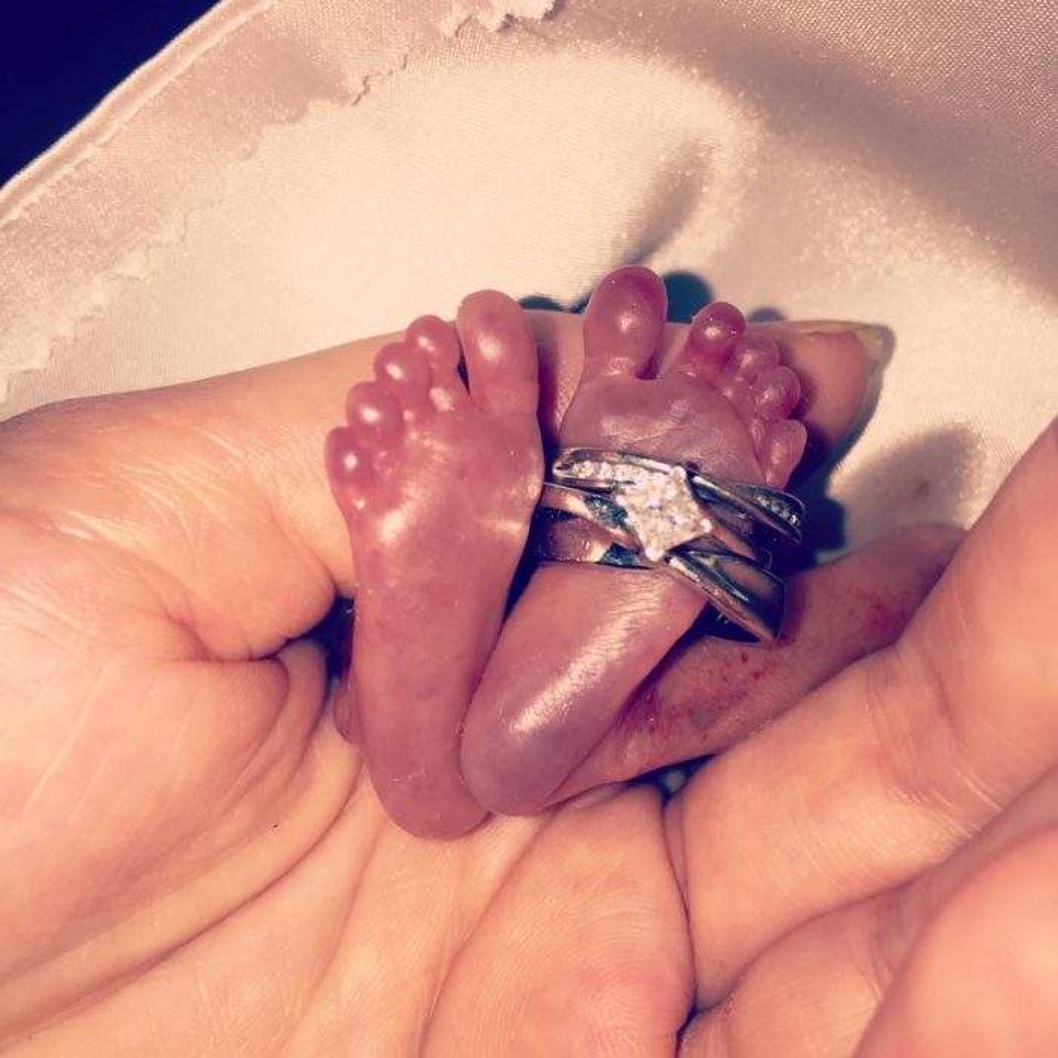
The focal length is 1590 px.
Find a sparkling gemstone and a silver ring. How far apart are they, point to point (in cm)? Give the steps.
Sparkling gemstone: at (659, 510), depth ≈ 12.2 cm
Silver ring: at (670, 529), depth ≈ 12.2 cm
Difference across the image ≈ 0.2 cm
Depth difference = 12.2 - 12.2 = 0.0 cm
Total distance = √(difference across the image² + depth difference²) = √(0.2² + 0.0²) = 0.2 cm
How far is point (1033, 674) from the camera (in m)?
0.121
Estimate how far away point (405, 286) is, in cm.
16.0
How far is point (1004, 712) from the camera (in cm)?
12.4
